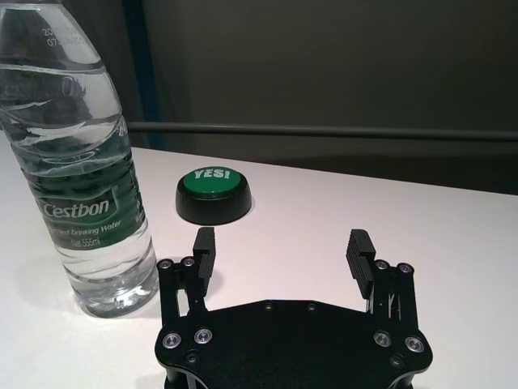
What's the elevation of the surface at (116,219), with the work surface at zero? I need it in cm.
8.5 centimetres.
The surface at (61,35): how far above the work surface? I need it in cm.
19.1 centimetres.
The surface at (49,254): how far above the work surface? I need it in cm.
0.0 centimetres.
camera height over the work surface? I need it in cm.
20.1 centimetres.
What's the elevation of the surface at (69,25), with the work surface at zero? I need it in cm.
19.5 centimetres.
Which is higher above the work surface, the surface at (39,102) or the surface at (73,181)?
The surface at (39,102).
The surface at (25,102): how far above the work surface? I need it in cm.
16.2 centimetres.
